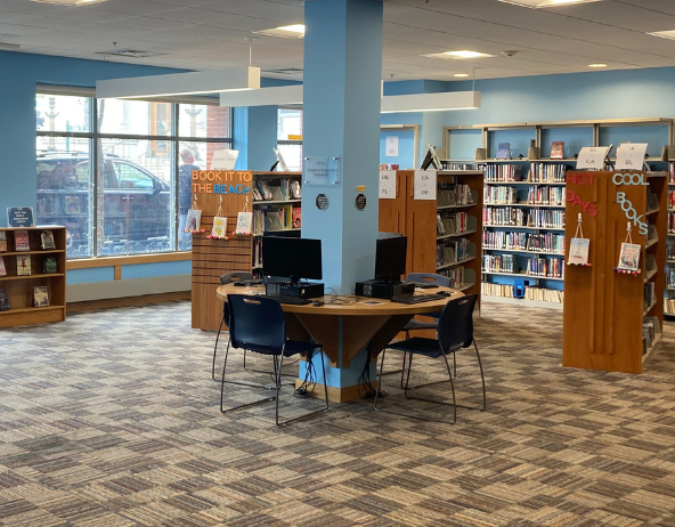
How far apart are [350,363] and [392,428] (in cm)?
87

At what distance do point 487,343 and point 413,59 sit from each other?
395cm

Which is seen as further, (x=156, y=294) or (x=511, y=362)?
(x=156, y=294)

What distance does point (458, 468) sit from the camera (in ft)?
18.9

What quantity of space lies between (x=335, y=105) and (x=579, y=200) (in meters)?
2.76

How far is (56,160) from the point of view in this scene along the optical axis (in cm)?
1179

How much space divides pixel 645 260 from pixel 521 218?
14.4ft

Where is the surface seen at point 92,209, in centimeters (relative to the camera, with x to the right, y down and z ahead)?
(-345, -76, 1229)

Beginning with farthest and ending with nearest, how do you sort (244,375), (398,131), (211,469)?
1. (398,131)
2. (244,375)
3. (211,469)

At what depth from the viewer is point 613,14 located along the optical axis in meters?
8.30

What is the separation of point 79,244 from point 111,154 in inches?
54.7

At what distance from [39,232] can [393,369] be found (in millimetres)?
4934

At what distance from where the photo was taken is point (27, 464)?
5.47 m

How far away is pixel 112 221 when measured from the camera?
1258 cm

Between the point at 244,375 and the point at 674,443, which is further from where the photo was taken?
the point at 244,375

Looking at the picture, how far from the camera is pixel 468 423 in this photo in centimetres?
681

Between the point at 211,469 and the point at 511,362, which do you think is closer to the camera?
the point at 211,469

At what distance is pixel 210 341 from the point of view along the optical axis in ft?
31.8

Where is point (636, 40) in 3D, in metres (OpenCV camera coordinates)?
(3.25, -2.44, 9.99)

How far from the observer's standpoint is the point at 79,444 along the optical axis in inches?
233

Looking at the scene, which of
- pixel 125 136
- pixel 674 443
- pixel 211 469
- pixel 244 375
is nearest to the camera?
pixel 211 469

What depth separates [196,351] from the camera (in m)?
9.11

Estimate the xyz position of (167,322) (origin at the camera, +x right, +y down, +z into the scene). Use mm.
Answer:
(-2107, 726, 10897)
